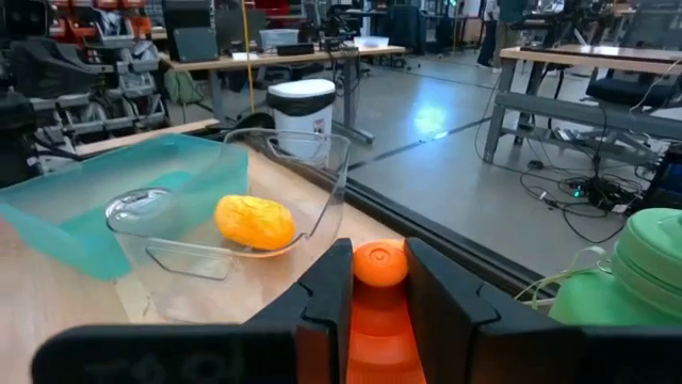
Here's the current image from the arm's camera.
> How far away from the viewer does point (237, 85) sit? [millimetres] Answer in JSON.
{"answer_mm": 3210}
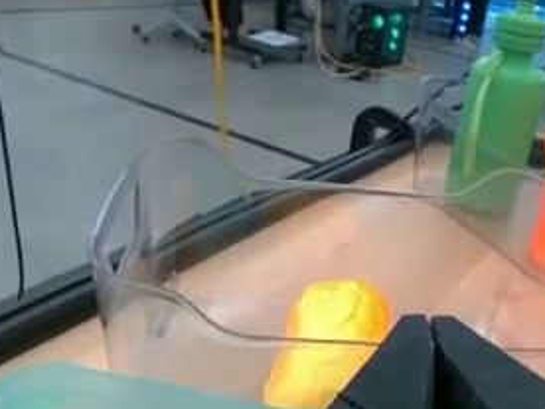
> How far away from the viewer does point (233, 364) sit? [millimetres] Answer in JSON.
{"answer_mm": 298}
